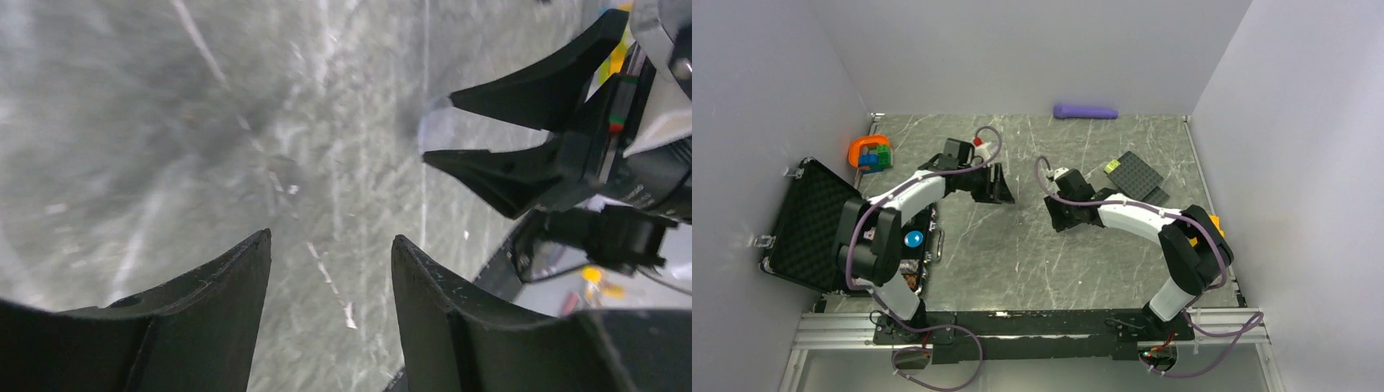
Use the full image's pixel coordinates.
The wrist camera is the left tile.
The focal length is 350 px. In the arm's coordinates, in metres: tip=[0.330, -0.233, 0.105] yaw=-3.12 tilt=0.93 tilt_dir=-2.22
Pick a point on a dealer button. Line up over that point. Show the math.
Dealer button: pixel (435, 132)
Going straight down, the gripper lands at: (239, 201)
Error right in the image ≈ 0.192 m
Error up in the image ≈ 0.042 m
Image right, in the arm's axes = (cos(yaw), sin(yaw)) = (cos(-3.12), sin(-3.12)) = (-1.000, -0.022)
Image up, in the arm's axes = (-sin(yaw), cos(yaw)) = (0.022, -1.000)
Move = error right × image right + error up × image up = 0.192 × (-1.000, -0.022) + 0.042 × (0.022, -1.000) = (-0.191, -0.046) m
Goal = tip + move = (0.330, -0.233) + (-0.191, -0.046) = (0.139, -0.279) m
Distance to move = √((-0.191)² + (-0.046)²) = 0.196 m
Lined up already (within 0.02 m)? 0.196 ≥ 0.02, so no
